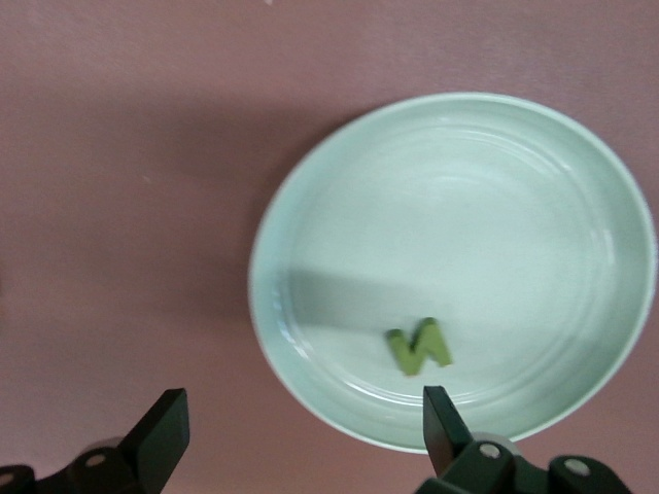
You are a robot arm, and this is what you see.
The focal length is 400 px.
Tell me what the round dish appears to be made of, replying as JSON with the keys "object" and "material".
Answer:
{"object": "round dish", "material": "glazed ceramic or plastic"}
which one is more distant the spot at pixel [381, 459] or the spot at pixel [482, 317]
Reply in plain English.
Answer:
Of the spot at pixel [381, 459] and the spot at pixel [482, 317], the more distant from the viewpoint is the spot at pixel [381, 459].
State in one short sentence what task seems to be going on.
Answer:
A gripper seems to be picking up a small green letter-shaped piece from a plate or placing it there.
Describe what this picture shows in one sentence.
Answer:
A pale green-blue plate holding a small green zigzag piece, shaped like an M, W or N, sits on a pinkish-brown surface, with two black gripper fingers at the bottom edge.
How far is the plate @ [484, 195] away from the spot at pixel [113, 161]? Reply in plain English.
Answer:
Straight-line distance, the plate @ [484, 195] to the spot at pixel [113, 161]: 19.5 centimetres.
